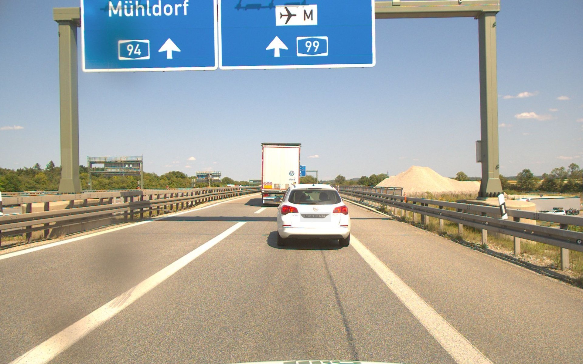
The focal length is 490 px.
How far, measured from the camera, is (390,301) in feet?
21.0

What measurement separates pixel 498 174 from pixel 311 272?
10853 millimetres

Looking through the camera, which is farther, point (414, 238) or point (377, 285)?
point (414, 238)

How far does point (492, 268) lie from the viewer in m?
8.71

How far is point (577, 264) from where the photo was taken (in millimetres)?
9077

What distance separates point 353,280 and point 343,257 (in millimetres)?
2382

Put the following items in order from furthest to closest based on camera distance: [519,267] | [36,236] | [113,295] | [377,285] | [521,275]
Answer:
[36,236] > [519,267] > [521,275] > [377,285] > [113,295]

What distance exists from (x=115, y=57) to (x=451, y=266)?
1303cm

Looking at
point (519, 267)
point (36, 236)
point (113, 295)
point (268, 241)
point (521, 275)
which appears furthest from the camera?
point (36, 236)

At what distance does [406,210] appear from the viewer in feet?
74.3

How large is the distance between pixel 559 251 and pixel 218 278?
802 centimetres

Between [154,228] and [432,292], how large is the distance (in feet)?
38.0

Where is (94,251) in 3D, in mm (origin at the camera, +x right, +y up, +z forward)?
(-4469, -1541, 10865)

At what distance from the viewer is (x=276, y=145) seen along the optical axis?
3202cm

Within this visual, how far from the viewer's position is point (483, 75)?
1696 centimetres

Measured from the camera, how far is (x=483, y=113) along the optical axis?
17.2 m

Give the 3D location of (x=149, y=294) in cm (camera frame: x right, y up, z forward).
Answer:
(-198, -148, 663)

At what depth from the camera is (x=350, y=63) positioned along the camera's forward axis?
16595mm

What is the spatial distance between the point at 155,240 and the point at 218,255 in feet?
10.7

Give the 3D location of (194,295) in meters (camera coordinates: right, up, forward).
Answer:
(-1.38, -1.51, 6.66)

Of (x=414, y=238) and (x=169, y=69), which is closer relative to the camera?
(x=414, y=238)

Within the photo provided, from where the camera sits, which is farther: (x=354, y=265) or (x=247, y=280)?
(x=354, y=265)

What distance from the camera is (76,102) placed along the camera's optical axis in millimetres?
17032
